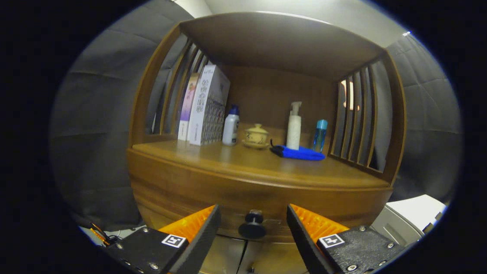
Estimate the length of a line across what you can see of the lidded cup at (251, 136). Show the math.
Actual span ≈ 7.2 cm
Edges: (243, 136), (267, 136)
Span in the image = 267 - 243 = 24 px
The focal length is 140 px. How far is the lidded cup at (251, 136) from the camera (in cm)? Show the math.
Depth = focal length · actual span / span in the image = 140 · 7.2 / 24 = 42.0 cm
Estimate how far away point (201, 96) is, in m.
0.320
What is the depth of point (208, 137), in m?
0.385
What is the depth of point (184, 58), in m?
0.291
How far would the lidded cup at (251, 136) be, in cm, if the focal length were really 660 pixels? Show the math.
Depth = focal length · actual span / span in the image = 660 · 7.2 / 24 = 198.0 cm
